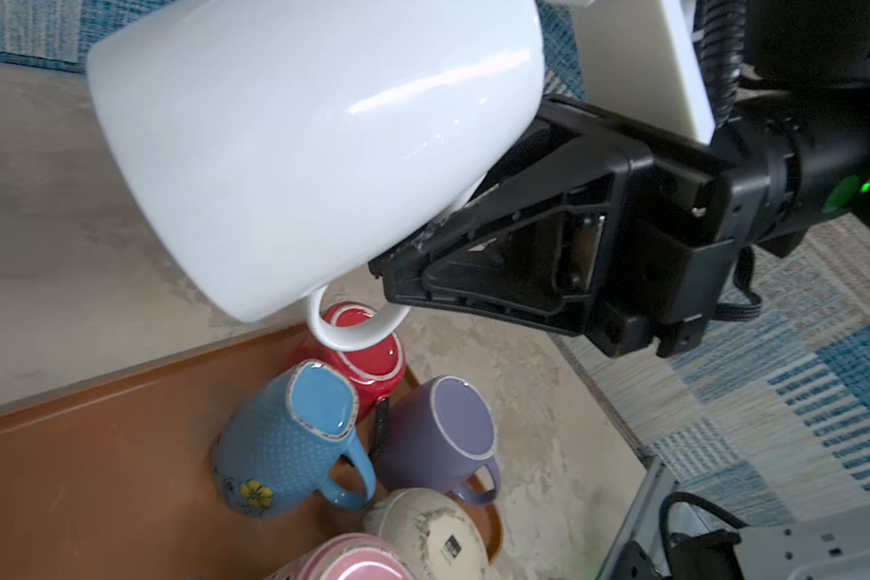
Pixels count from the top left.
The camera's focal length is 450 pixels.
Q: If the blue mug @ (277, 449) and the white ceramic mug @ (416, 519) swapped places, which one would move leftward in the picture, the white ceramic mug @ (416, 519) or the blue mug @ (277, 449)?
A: the white ceramic mug
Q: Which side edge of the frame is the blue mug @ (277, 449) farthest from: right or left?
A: right
